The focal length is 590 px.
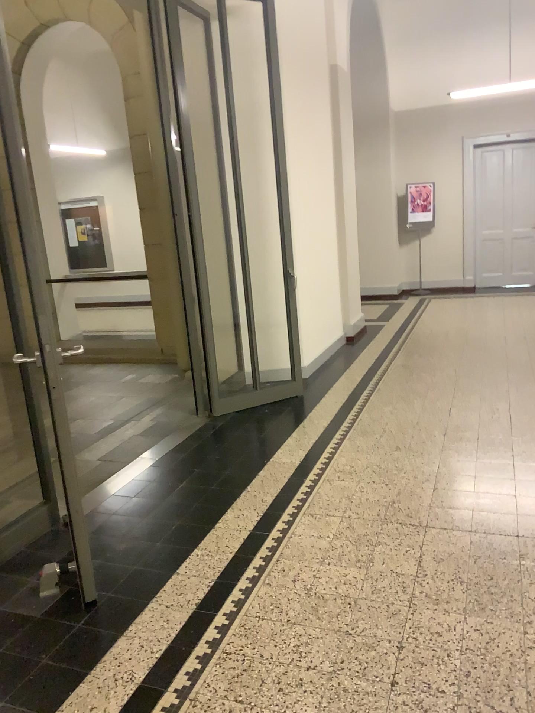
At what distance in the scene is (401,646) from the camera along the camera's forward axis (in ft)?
6.72

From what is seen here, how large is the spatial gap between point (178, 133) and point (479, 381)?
120 inches

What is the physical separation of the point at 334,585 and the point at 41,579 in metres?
1.24

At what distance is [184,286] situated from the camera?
447 centimetres

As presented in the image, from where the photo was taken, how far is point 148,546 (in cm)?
282

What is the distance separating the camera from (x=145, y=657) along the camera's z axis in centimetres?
210

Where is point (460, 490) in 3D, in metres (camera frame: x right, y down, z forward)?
(1.01, 0.74, 3.10)

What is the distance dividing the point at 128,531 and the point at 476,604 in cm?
165

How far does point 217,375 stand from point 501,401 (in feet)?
7.21

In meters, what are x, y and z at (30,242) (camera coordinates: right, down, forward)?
(-1.18, -0.53, 2.96)

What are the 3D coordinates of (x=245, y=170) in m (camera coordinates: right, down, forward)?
(-0.16, -1.36, 4.52)

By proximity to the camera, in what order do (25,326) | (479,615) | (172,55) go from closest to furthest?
(479,615) < (25,326) < (172,55)

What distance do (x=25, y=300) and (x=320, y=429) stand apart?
2.14 metres

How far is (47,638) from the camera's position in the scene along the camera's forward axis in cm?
224

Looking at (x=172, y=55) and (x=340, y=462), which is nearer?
(x=340, y=462)

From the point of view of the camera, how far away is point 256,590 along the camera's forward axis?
242cm

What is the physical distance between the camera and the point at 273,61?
4434 millimetres

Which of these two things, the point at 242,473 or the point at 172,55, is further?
the point at 172,55

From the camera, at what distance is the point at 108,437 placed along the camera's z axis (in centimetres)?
427

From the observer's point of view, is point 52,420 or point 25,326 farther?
point 25,326

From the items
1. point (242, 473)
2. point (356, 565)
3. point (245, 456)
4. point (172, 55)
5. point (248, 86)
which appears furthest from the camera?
point (248, 86)

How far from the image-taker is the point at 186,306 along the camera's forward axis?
4520 mm

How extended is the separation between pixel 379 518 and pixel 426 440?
105 centimetres
